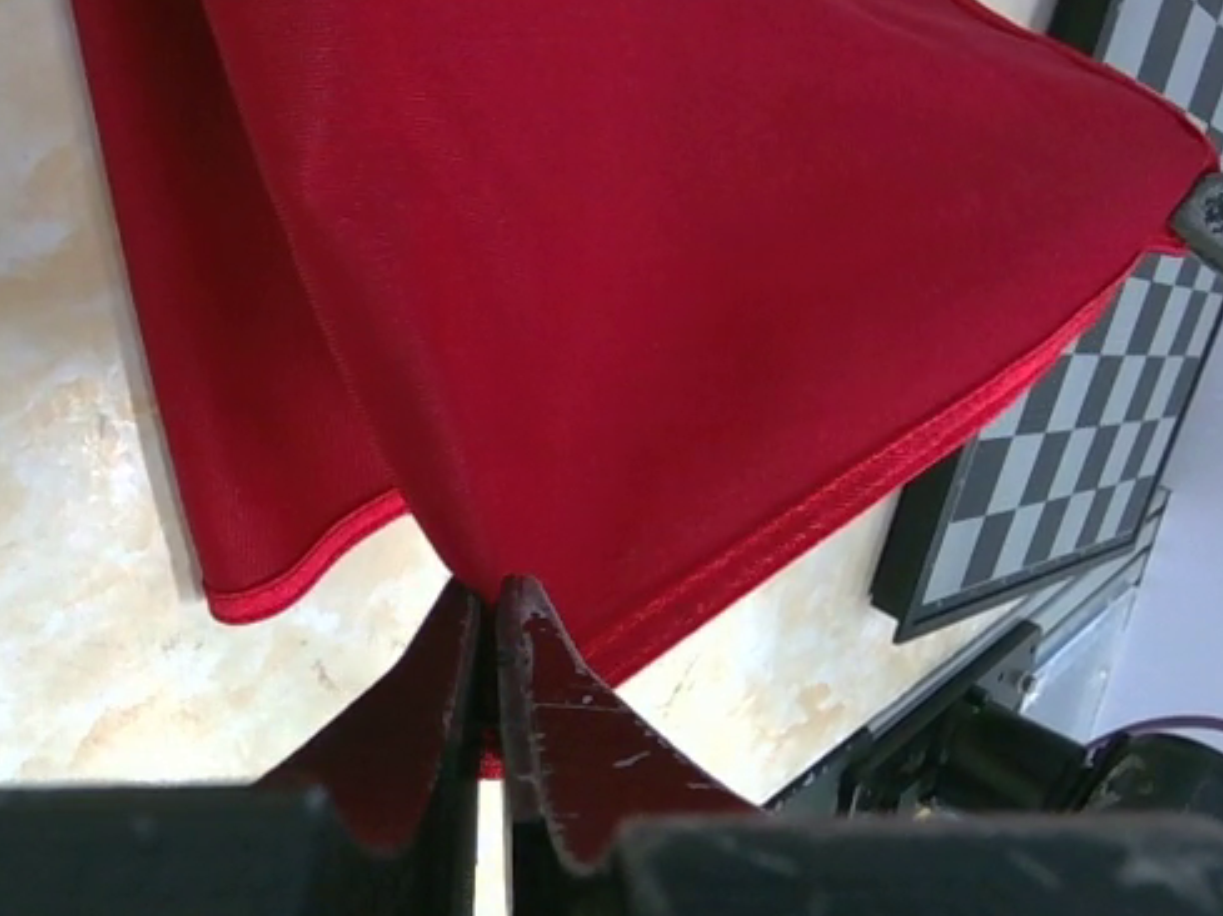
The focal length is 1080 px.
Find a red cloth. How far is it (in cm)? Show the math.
Location: (626, 213)
Opposite edges: (128, 271), (1124, 271)
Size in the image = 1124 − 128 = 996 px
Physical size ≈ 19.2 cm
Depth = focal length × physical size / size in the image = 1080 × 19.2 / 996 = 20.8 cm
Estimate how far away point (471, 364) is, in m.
0.165
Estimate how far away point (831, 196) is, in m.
0.209
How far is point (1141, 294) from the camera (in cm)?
49.7
